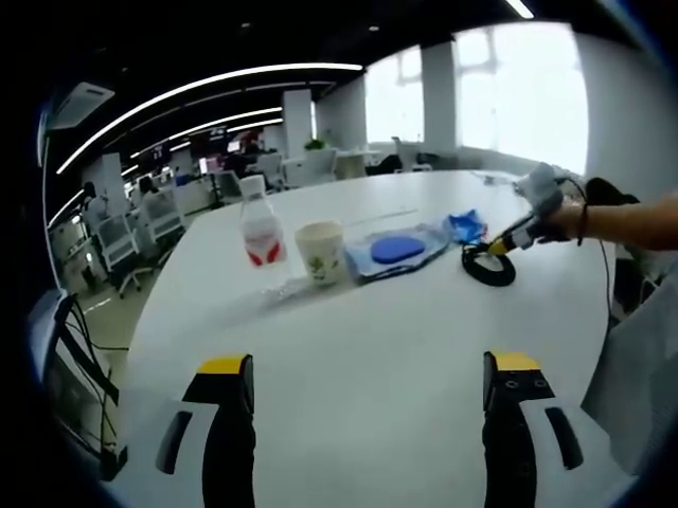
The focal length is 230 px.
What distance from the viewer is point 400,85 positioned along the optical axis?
9.419 ft

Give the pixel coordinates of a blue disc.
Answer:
(397, 252)

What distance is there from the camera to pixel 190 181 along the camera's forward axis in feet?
11.015

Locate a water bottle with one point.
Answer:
(259, 230)

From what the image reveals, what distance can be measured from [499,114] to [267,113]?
17.673 feet

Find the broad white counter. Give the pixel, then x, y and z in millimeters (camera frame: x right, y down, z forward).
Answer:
(350,349), at (-13, 99, 236)

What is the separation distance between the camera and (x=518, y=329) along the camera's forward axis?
0.230m

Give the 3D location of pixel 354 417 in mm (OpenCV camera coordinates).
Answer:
(-6, 141, 166)

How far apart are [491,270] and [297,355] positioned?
0.320 metres

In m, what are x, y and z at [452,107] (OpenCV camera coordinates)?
(1.208, -2.023, 2.283)

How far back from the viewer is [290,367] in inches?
8.47

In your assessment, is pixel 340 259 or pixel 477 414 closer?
pixel 477 414

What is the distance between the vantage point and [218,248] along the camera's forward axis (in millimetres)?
493

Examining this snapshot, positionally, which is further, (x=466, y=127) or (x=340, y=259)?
(x=466, y=127)

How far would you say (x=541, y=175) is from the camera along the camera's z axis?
249 millimetres

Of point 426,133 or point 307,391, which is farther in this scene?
point 426,133

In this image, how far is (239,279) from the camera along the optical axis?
365mm

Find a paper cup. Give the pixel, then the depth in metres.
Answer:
(320, 254), 0.307 metres

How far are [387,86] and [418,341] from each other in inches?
171.82

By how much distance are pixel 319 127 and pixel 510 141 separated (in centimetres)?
500.7

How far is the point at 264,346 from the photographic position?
0.239 meters
